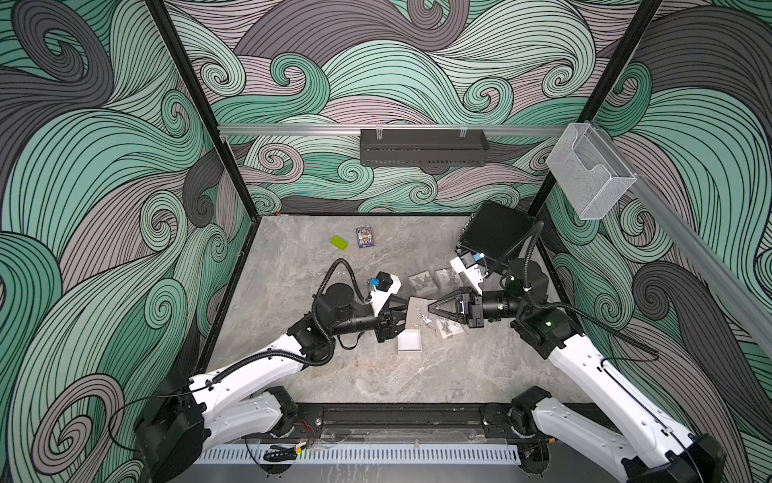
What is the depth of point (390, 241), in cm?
114.8
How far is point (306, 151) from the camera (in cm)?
106.3
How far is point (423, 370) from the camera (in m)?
0.83
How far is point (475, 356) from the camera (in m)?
0.86
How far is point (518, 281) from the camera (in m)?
0.54
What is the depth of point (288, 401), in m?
0.67
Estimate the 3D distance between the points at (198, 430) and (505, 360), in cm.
77.2
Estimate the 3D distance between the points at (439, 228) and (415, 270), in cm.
24.3
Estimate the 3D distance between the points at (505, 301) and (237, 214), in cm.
102.2
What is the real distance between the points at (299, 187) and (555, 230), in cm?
101.2
